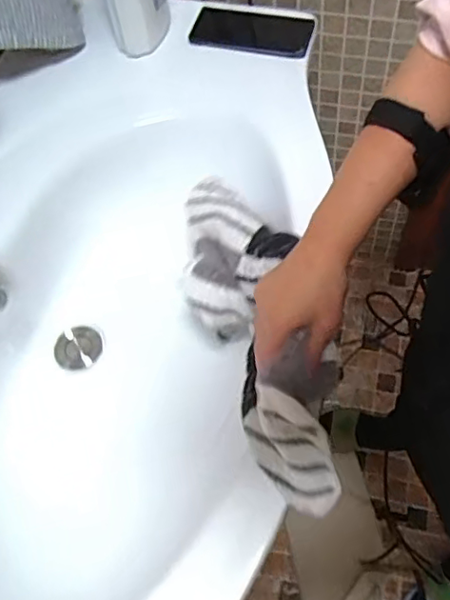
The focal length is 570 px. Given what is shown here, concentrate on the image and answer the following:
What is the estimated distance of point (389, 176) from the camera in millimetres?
444

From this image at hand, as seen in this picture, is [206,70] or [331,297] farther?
[206,70]

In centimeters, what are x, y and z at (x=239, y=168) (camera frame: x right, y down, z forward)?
(2.4, -19.3, 80.2)

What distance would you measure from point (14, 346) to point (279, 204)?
400mm

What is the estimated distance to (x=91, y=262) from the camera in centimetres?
78.3

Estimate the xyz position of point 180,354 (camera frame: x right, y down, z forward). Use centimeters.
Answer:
(-5.6, 7.0, 78.5)

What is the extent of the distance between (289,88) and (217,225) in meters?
0.31

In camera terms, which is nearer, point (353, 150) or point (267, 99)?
point (353, 150)

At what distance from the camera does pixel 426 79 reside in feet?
1.38

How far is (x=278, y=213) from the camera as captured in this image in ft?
2.71

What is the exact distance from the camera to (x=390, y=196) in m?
0.45

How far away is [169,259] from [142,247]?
42 millimetres

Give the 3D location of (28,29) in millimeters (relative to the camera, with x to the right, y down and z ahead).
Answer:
(-244, -345, 721)

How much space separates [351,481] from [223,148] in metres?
0.93

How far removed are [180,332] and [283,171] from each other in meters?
0.27

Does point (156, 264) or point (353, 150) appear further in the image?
point (156, 264)

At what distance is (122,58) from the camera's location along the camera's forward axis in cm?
80.8

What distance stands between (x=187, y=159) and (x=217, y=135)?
5.3 cm

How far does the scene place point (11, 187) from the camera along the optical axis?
72.6cm

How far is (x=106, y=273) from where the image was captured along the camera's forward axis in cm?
79.0

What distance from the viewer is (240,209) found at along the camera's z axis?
0.57 metres
